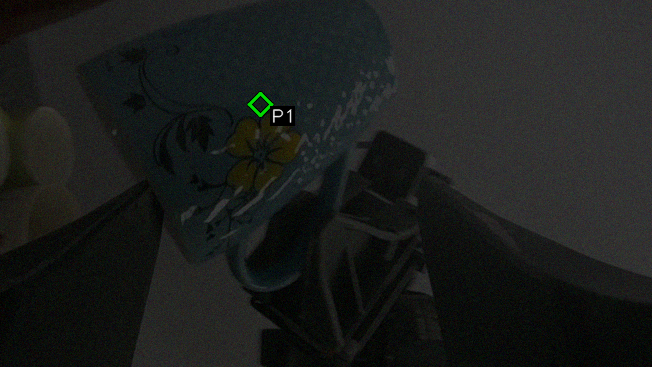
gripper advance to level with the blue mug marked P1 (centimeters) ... 1.6
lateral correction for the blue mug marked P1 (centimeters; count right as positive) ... -0.8
